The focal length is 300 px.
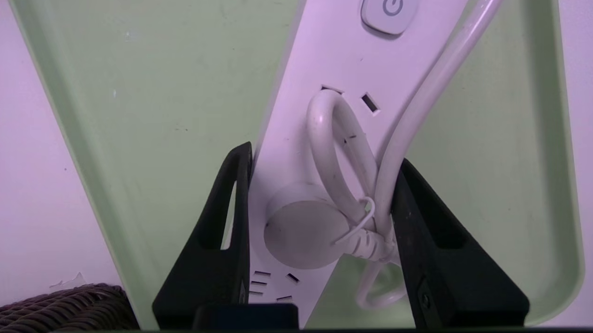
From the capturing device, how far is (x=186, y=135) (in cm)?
18.0

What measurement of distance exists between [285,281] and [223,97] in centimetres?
10.5

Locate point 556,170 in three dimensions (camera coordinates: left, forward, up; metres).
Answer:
(-0.135, 0.156, -0.002)

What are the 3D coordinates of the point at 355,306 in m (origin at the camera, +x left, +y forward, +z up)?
(-0.037, 0.189, -0.088)

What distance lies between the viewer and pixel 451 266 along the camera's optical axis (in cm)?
8.1

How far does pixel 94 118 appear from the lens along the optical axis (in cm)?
18.5

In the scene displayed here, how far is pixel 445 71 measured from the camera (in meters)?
0.10

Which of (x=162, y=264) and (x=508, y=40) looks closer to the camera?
(x=508, y=40)

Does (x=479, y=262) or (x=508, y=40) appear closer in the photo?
(x=479, y=262)

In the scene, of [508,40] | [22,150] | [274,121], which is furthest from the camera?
[22,150]

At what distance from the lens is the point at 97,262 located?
0.692 feet

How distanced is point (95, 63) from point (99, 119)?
0.108ft

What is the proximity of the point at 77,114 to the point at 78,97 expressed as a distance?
1.0 cm

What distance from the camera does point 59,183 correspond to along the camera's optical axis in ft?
0.66

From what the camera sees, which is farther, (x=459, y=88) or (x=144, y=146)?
(x=144, y=146)

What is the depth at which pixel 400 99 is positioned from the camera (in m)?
0.11

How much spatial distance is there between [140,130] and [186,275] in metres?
0.14

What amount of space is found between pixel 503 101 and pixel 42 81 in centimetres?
25.7

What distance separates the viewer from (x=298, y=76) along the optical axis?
11.0 centimetres

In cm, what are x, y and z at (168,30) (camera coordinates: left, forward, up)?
(7.1, 16.7, 7.6)

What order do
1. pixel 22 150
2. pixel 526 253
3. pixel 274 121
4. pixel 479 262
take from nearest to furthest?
1. pixel 479 262
2. pixel 274 121
3. pixel 526 253
4. pixel 22 150

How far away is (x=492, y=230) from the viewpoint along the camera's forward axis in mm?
169

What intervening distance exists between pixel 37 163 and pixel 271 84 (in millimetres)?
170
